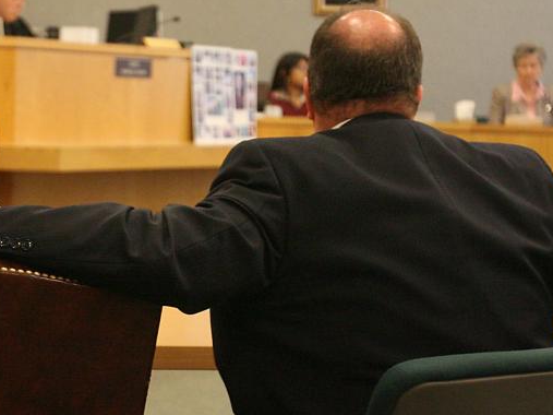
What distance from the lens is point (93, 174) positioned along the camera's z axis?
4.99 metres

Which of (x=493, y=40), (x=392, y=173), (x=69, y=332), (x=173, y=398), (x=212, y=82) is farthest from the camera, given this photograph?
(x=493, y=40)

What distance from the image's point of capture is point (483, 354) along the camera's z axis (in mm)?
1414

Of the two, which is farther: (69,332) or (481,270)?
(481,270)

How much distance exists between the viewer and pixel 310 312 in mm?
1607

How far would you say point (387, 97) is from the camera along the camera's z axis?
5.70 feet

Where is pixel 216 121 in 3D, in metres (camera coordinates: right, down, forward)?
(-0.27, -0.38, 5.41)

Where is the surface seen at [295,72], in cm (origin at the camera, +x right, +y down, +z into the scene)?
(12, -88, 796)

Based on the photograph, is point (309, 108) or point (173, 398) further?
point (173, 398)

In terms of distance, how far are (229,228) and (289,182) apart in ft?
0.36

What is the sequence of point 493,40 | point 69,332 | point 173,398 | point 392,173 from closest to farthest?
1. point 69,332
2. point 392,173
3. point 173,398
4. point 493,40

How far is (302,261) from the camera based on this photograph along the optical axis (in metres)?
1.59

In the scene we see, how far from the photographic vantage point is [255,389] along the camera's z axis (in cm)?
167

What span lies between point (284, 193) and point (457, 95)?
884 centimetres

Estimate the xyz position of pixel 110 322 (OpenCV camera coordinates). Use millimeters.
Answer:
(-196, 136, 1428)

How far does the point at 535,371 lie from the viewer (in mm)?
1431

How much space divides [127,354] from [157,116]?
377 cm

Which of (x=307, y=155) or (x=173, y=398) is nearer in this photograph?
(x=307, y=155)

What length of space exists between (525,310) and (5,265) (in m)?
0.74

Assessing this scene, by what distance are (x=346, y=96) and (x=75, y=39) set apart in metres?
3.37

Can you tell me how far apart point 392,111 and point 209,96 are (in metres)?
3.66

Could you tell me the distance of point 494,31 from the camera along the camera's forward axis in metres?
10.3

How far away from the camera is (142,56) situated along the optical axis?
5.06 m
